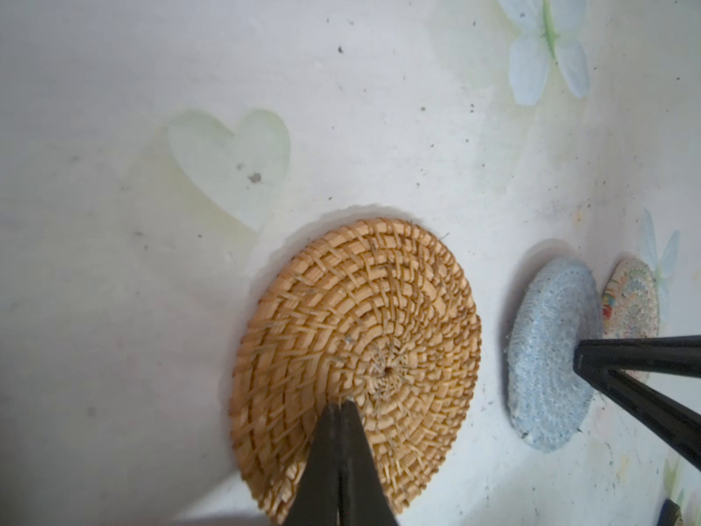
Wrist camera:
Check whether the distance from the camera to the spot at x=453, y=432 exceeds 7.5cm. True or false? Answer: true
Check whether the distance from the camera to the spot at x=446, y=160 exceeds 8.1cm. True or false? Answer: true
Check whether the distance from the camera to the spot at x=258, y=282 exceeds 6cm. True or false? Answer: true
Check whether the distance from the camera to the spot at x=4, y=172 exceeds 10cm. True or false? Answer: false
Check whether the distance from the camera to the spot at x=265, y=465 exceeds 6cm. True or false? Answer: true
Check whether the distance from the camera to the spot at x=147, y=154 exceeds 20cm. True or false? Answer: false
